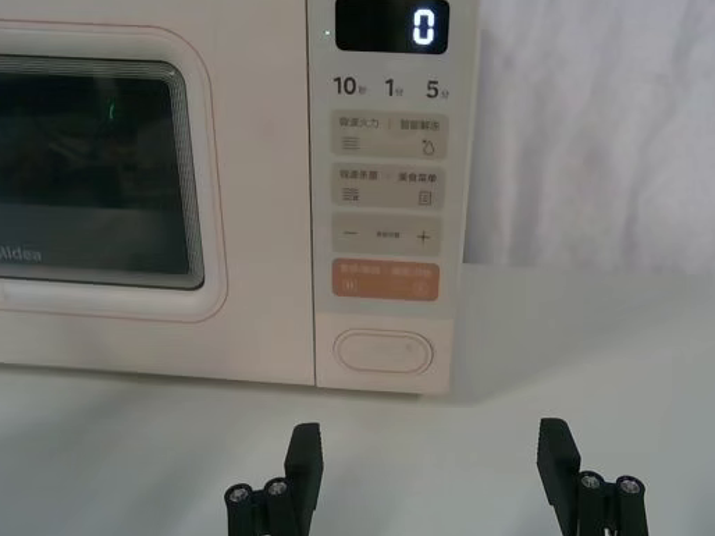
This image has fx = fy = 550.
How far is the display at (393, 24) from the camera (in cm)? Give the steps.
True size ≈ 5.2 cm
Edges: (335, 23), (446, 26)
Size in pixels = √((446 - 335)² + (26 - 23)²) = 111 px
Depth = focal length × true size / size in pixels = 550 × 5.2 / 111 = 25.8 cm
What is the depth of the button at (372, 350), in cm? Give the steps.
True size ≈ 5.7 cm
Edges: (334, 349), (431, 353)
Size in pixels = √((431 - 334)² + (353 - 349)²) = 97 px
Depth = focal length × true size / size in pixels = 550 × 5.7 / 97 = 32.3 cm
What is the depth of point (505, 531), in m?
0.26
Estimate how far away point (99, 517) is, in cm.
25.6
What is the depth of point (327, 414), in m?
0.33
